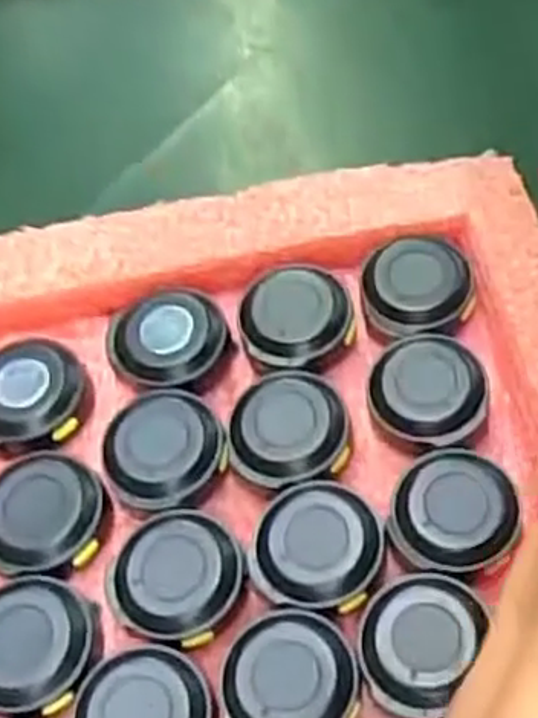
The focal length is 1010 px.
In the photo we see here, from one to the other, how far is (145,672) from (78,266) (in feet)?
0.35

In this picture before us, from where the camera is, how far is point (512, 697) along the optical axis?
0.14 metres

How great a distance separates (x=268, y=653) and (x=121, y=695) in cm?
3.2

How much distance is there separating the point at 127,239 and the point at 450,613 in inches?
5.10

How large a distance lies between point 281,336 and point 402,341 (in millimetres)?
30

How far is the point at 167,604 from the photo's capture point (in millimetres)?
221

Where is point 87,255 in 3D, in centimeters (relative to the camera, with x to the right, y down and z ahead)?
(-4.8, -2.7, 27.1)

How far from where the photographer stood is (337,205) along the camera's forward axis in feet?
0.88

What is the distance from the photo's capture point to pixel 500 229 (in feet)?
0.85

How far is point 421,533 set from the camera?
8.72 inches

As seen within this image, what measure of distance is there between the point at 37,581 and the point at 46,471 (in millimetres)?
25

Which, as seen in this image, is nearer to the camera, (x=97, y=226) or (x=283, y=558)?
(x=283, y=558)

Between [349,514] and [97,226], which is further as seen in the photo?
[97,226]

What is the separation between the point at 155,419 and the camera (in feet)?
0.80

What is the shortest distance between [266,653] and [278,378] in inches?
2.61

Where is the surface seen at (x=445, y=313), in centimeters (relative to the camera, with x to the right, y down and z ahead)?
(4.5, -1.1, 25.3)

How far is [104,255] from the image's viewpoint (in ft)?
0.88

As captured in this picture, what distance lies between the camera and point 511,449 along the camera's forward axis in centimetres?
24.1

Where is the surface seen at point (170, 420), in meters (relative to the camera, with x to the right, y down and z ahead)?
(-0.023, 0.015, 0.243)

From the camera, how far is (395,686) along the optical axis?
206mm
